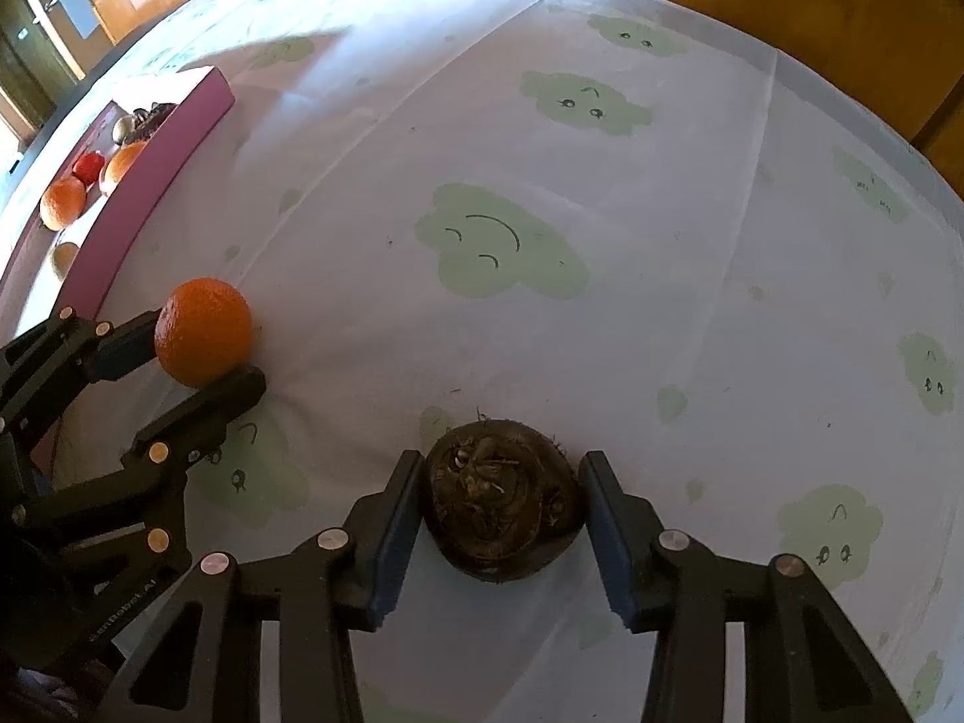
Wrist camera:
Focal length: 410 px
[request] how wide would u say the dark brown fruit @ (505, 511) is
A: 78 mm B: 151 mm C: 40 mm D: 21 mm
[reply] C
